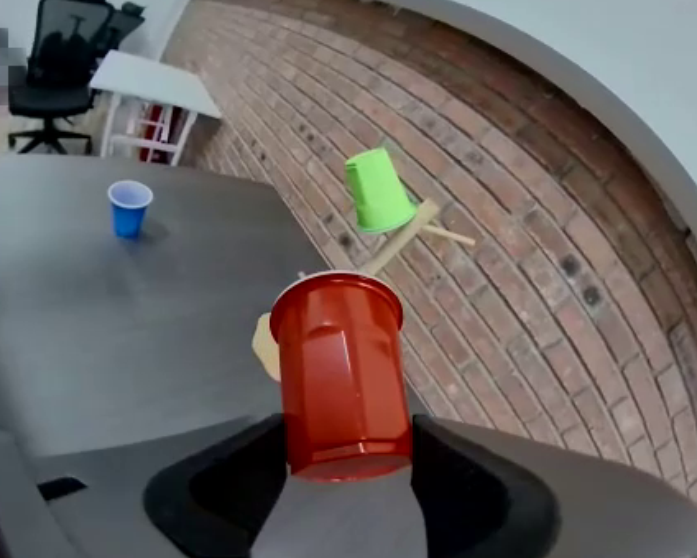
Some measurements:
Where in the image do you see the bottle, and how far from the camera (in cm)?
I can't see the bottle here.
